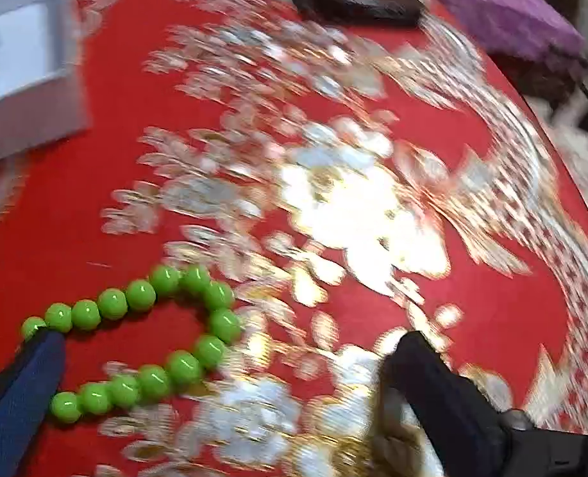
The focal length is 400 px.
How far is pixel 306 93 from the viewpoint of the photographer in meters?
0.191

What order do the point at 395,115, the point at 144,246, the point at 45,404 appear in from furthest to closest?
the point at 395,115, the point at 144,246, the point at 45,404

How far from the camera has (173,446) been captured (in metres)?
0.097

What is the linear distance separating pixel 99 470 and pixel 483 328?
0.135 m

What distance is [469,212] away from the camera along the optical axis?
0.162 m

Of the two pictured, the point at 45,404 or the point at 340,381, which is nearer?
the point at 45,404

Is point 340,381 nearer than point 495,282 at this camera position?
Yes

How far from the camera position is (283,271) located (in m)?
0.134

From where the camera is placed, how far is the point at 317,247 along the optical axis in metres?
0.141

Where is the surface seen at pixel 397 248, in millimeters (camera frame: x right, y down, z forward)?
(39, 4, 146)

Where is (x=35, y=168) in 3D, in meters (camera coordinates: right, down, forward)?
(-0.110, -0.030, 0.142)

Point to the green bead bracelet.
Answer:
[156, 339]

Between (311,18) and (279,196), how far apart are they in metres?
0.165

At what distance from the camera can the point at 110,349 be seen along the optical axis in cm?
10.9

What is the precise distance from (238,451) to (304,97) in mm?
159

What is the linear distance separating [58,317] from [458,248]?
0.146 m

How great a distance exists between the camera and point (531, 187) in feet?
0.589

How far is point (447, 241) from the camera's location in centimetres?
15.2
